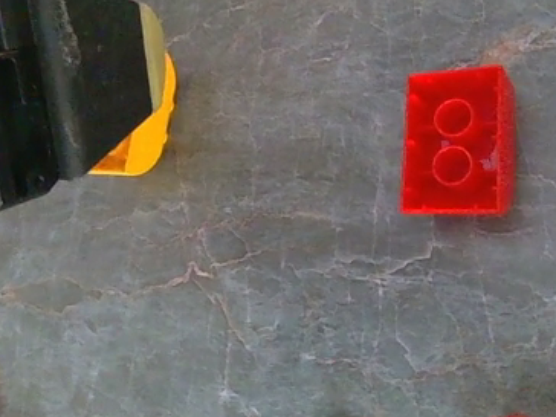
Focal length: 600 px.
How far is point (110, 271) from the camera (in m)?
0.281
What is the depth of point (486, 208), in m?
0.177
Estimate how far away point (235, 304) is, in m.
0.240
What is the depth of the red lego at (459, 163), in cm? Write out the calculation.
True size ≈ 4.7 cm
Opposite edges: (459, 71), (459, 214)
Size in pixels = 214 − 71 = 143 px
Depth = focal length × true size / size in pixels = 600 × 4.7 / 143 = 19.7 cm
